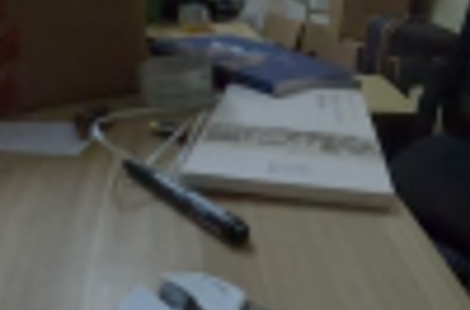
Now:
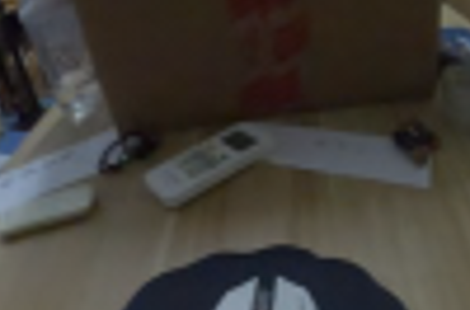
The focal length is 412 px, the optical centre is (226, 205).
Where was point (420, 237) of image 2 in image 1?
[41, 189]
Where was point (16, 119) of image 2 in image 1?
out of view
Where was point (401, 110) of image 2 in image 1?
[106, 102]
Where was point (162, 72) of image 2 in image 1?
out of view
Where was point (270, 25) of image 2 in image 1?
out of view
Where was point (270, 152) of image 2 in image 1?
out of view
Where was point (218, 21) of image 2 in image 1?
out of view
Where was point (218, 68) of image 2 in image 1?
out of view
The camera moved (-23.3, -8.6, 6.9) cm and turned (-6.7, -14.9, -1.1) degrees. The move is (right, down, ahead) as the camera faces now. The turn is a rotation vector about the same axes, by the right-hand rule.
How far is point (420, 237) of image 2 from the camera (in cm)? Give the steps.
Match in image 1: (41, 189)
Lens distortion: too large to triangulate
Estimated depth ≈ 31.1 cm
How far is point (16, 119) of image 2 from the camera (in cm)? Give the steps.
Match in image 1: out of view, so can't triangulate
Estimated depth ≈ 247.7 cm
